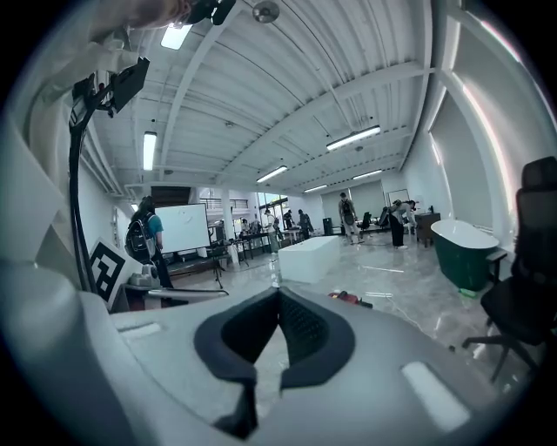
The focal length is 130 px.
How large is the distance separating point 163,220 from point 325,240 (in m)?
3.308

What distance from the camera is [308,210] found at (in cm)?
523.1

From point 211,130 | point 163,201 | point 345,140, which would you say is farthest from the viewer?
point 163,201

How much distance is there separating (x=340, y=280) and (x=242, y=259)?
3457 millimetres

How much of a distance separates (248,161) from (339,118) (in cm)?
250.3

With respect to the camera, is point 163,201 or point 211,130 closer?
point 211,130

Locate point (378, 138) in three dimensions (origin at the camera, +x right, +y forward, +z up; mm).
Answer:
(2491, 2523, 2128)

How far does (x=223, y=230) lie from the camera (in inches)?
177.45

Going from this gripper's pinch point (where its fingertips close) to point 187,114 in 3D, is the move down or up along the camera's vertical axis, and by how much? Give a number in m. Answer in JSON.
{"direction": "up", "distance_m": 1.745}

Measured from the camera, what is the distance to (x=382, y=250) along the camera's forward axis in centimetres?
285.1

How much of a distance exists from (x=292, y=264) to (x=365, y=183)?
15.432ft

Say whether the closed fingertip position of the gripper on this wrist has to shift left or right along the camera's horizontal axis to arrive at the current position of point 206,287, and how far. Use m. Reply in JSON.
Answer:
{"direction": "left", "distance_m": 1.502}

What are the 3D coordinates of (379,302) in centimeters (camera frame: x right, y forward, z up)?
(111.1, 112.3, -90.8)

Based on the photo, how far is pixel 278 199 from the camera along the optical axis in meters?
5.190

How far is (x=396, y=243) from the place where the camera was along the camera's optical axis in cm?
263.3

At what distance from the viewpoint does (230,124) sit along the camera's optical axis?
1919 millimetres

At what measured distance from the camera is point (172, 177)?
2.983 meters

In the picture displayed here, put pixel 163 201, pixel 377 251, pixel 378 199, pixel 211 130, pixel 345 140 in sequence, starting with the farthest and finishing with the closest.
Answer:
pixel 378 199 > pixel 163 201 > pixel 377 251 > pixel 345 140 > pixel 211 130

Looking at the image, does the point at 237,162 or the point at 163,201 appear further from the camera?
the point at 163,201

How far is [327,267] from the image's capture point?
2.375 metres

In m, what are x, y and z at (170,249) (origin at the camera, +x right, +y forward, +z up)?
(-2.099, 2.047, -0.530)

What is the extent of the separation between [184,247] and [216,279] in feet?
3.486

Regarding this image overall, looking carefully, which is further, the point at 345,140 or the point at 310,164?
the point at 310,164

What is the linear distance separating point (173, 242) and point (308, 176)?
4886 mm

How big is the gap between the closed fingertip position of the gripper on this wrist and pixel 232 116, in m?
2.598

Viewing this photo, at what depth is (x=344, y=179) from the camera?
15.542 ft

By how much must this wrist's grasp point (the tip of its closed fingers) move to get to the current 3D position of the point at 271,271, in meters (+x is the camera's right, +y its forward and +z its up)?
(-0.179, 2.828, -1.100)
